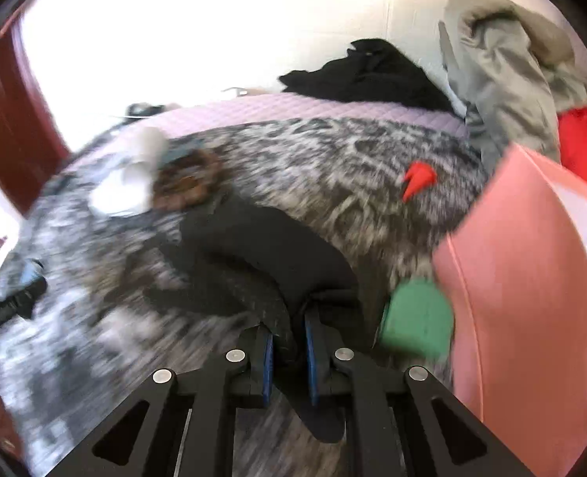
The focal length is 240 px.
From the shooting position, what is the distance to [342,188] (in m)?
0.255

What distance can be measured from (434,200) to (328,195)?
12.7cm

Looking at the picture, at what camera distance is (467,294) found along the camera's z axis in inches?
5.65

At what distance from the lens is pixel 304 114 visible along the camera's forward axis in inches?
14.56

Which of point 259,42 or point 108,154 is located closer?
point 108,154

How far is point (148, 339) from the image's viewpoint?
0.545 feet

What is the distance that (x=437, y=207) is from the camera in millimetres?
239

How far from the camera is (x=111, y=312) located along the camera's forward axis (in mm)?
179

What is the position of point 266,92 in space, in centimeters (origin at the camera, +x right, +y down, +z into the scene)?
(-6.6, -36.6, 52.2)

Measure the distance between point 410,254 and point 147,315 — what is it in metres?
0.246

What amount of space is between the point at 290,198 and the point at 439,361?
0.687 ft

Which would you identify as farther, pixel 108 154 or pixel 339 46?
pixel 339 46

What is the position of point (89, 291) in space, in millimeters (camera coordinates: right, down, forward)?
(-226, 56, 191)

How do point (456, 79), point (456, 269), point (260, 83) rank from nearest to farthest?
point (456, 269)
point (456, 79)
point (260, 83)

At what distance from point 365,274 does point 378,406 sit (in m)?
0.153

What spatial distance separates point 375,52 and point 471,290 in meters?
0.526

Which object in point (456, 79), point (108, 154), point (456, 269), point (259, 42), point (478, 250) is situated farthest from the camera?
point (259, 42)

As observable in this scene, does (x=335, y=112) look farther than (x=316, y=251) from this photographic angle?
Yes

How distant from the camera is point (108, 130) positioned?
1.537ft

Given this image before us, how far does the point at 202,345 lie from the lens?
6.50 inches

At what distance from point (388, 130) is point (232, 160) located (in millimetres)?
241

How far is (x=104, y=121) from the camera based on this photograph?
20.08 inches

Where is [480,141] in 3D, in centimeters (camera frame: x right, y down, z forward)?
(31.1, -16.5, 28.8)
